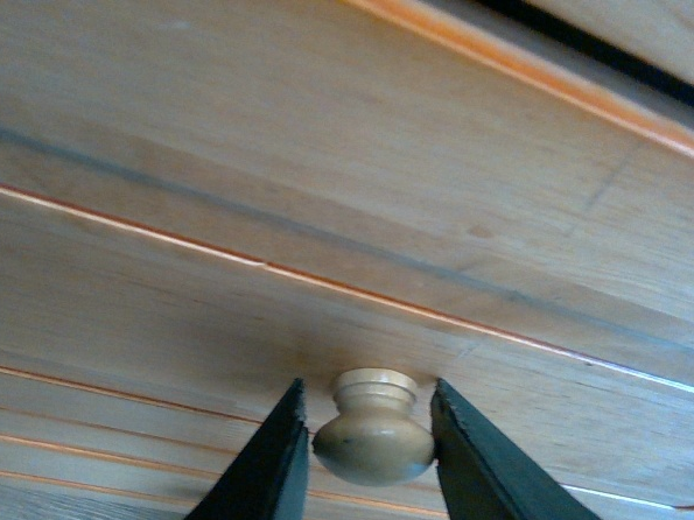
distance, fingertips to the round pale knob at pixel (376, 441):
1.7 cm
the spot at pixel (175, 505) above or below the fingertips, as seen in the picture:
below
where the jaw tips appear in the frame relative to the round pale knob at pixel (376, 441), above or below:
above
